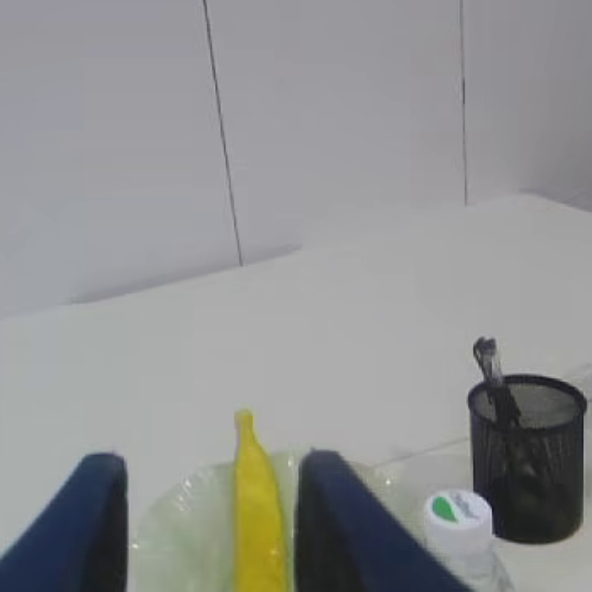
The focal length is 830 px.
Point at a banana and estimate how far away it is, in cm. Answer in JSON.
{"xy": [258, 516], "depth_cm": 63.8}
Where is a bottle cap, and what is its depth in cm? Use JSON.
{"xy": [455, 514], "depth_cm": 40.4}
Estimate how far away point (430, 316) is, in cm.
102.3
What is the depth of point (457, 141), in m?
1.357
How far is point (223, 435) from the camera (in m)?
0.840
